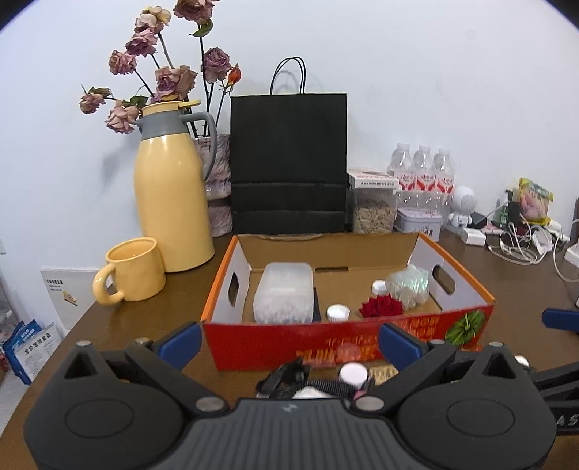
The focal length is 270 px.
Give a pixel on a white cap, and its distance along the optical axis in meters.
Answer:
(337,313), 0.345 meters

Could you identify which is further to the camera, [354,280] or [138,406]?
[354,280]

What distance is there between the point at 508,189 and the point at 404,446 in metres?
0.962

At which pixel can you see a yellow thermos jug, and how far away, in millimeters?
(171, 190), 434 millimeters

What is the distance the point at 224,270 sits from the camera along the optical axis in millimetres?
340

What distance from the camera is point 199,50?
0.574 meters

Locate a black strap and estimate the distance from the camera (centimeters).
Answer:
(290,376), 23.5 centimeters

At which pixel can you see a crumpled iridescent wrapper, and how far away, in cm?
(407, 286), 33.1 cm

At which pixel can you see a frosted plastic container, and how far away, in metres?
(284, 292), 0.288 metres

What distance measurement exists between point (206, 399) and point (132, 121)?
555mm

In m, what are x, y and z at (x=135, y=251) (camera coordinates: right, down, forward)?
(-0.280, 0.024, 0.436)

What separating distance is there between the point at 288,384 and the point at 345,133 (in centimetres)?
48.8

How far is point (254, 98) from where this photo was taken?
1.768 feet

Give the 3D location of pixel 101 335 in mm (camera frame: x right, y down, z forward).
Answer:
(-276, 139, 306)

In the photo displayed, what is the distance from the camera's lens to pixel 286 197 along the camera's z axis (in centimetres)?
60.1

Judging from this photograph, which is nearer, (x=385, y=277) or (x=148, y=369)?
(x=148, y=369)

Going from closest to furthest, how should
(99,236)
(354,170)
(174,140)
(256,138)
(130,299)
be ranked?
(130,299), (174,140), (256,138), (354,170), (99,236)

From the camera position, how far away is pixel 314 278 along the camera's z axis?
17.77 inches

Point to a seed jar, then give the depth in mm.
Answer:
(374, 205), 592 mm

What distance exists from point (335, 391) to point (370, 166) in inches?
23.28

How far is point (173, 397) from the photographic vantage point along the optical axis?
0.189 ft

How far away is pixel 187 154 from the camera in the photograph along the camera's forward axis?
0.447 metres

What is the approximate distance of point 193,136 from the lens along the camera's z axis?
0.563 metres
